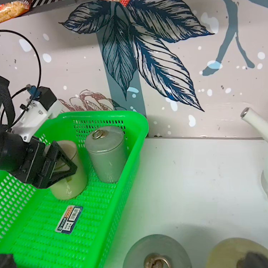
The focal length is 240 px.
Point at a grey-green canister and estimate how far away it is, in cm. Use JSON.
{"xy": [108, 153], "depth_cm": 45.6}
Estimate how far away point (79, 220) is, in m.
0.44
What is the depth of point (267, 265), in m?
0.08
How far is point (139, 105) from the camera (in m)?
0.61
